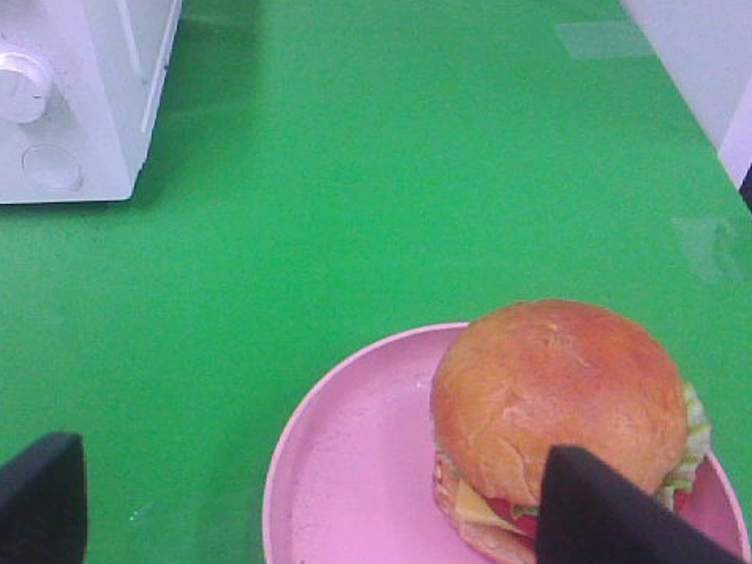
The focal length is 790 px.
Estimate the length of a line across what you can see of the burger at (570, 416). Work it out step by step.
True size ≈ 11.8 cm
Opposite edges: (435, 484), (675, 364)
Size in pixels = sqrt((675 - 435)^2 + (484 - 364)^2) = 268 px
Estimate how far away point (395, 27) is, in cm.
65.6
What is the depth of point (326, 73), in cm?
61.8
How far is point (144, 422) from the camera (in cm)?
41.5
